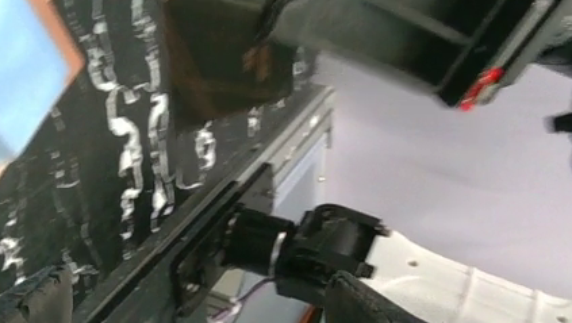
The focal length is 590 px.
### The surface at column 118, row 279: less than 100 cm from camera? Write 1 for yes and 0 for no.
1

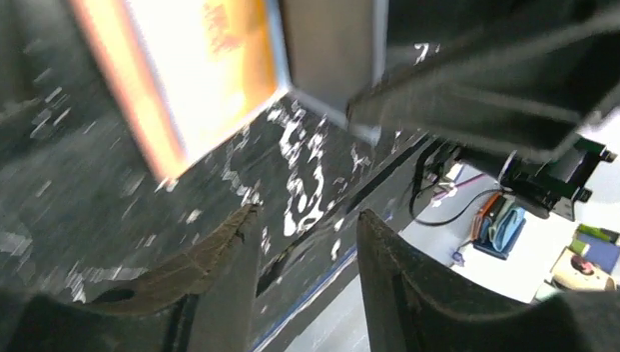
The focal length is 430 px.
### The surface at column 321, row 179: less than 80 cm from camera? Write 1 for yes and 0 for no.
1

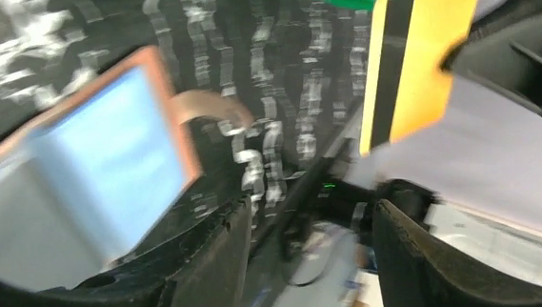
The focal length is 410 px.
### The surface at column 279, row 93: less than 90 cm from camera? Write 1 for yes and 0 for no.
1

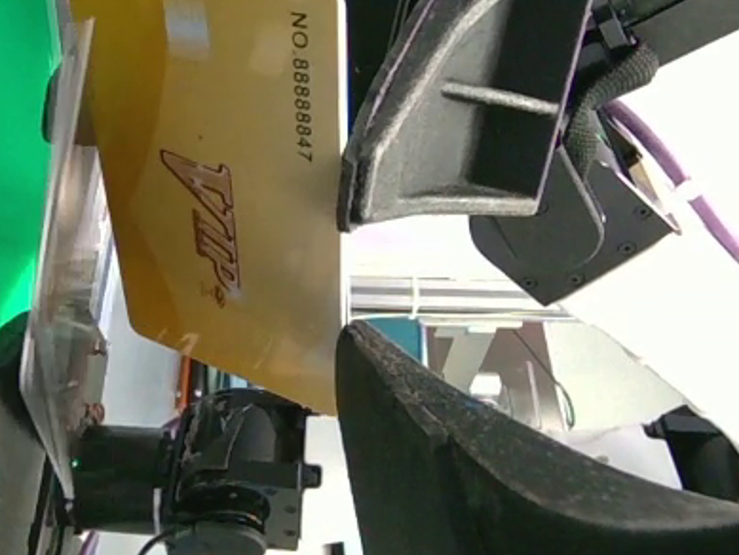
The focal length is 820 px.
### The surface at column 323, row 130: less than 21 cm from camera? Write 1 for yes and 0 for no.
1

